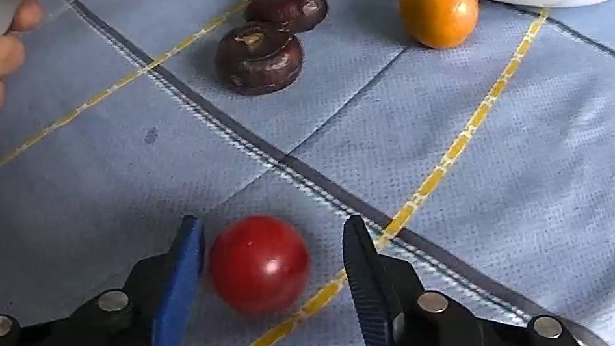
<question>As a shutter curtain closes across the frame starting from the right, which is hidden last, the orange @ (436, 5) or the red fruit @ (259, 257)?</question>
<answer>the red fruit</answer>
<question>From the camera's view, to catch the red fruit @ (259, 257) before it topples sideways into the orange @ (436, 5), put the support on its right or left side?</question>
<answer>right</answer>
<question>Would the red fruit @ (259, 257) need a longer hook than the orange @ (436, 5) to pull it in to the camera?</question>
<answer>no</answer>
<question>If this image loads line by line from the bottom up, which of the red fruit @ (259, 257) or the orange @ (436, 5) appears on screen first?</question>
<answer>the red fruit</answer>
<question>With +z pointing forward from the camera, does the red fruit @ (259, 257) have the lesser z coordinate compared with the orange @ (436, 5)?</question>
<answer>yes</answer>
